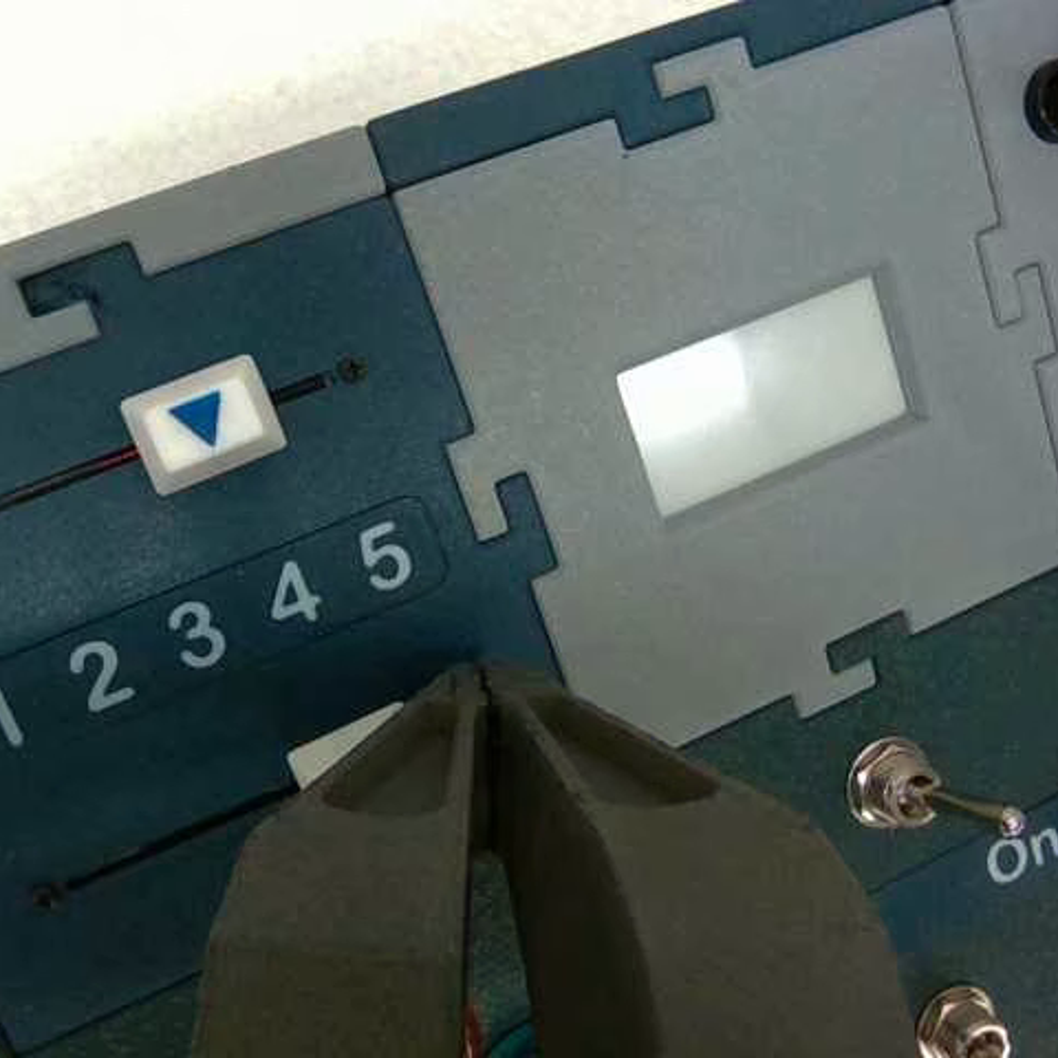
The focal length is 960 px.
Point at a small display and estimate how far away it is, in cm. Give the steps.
Position in the image: (765, 395)
Edge pixels: (738, 327), (793, 466)
Apparent size = √((793 - 738)² + (466 - 327)²) = 149 px
Actual size ≈ 2.5 cm
Distance from the camera = focal length × actual size / apparent size = 960 × 2.5 / 149 = 16.1 cm
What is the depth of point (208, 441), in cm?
12.3
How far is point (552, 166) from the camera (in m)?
0.144
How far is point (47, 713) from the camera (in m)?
0.137
